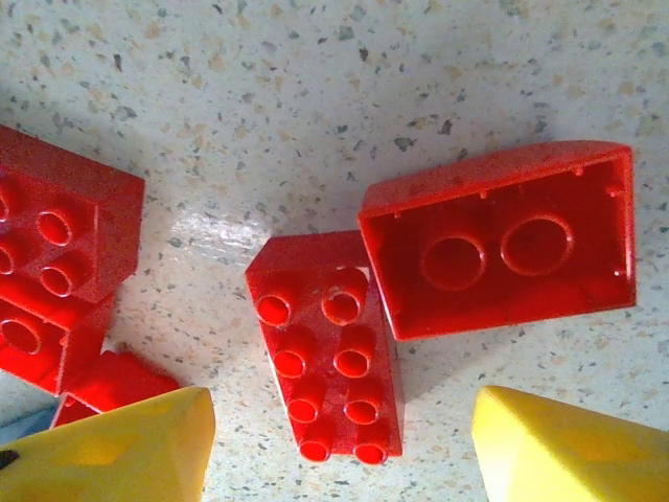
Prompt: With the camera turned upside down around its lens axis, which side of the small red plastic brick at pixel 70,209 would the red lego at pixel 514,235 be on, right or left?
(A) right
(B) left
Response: B

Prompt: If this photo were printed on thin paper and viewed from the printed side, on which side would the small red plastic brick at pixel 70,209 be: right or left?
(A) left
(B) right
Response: A

